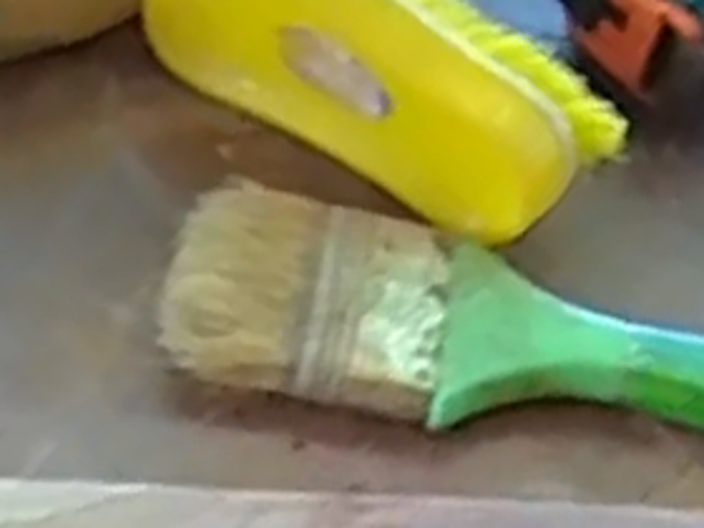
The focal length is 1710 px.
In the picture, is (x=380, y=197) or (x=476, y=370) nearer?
(x=476, y=370)

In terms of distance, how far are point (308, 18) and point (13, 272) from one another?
0.099 metres

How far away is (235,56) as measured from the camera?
0.457 m

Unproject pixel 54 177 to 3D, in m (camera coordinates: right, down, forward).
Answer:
(-0.078, -0.023, 0.442)

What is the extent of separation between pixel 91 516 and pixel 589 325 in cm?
14.0

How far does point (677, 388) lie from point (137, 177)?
147 millimetres

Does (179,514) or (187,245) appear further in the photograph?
(187,245)

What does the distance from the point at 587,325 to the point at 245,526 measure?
0.377 ft

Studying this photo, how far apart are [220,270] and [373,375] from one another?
46 millimetres

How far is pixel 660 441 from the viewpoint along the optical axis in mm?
414

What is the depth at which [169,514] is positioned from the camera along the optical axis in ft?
1.128

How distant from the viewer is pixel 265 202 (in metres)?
0.428

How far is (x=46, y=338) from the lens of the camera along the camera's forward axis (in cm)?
40.7

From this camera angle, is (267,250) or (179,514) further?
(267,250)

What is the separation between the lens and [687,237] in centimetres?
46.9

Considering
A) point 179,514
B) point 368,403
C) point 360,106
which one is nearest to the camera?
point 179,514

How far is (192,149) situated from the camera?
459 mm

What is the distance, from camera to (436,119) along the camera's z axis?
43.7 centimetres

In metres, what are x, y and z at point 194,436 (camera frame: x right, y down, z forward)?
(-0.036, 0.040, 0.394)

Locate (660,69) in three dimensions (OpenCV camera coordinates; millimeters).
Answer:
(86, -55, 493)

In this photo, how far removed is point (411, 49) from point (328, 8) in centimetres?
2.3

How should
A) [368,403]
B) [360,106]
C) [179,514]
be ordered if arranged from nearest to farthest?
[179,514] → [368,403] → [360,106]

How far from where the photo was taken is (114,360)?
0.406 metres
